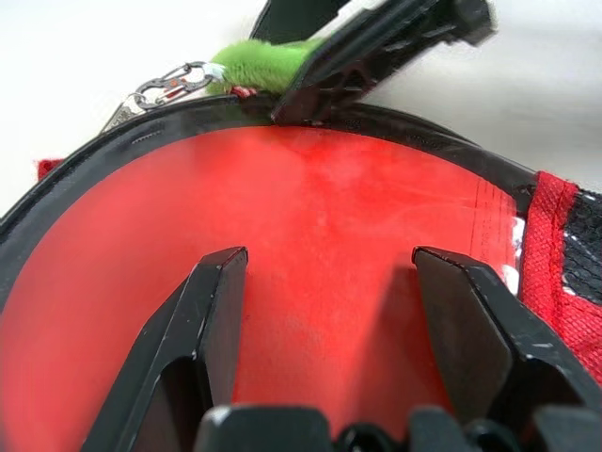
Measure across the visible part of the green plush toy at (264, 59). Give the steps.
True size ≈ 2.0 cm
Endpoints: (264, 42), (265, 89)
Size in the image = sqrt((265 - 264)^2 + (89 - 42)^2) = 47 px
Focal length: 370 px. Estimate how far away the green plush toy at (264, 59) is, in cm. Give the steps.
Distance = focal length * true size / size in the image = 370 * 2.0 / 47 = 15.7 cm
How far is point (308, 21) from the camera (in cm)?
17.5
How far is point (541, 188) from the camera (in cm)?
11.7
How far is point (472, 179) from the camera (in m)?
0.129
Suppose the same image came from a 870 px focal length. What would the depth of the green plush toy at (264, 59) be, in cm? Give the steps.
Distance = focal length * true size / size in the image = 870 * 2.0 / 47 = 37.0 cm
